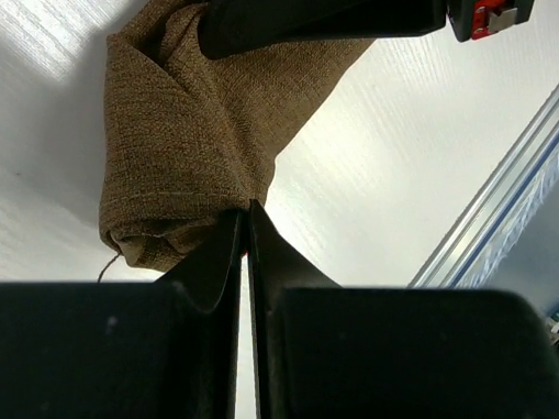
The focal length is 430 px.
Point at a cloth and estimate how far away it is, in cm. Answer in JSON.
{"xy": [191, 144], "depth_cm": 13.7}
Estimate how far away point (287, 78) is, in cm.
17.7
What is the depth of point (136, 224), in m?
0.131
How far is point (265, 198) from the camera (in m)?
0.181
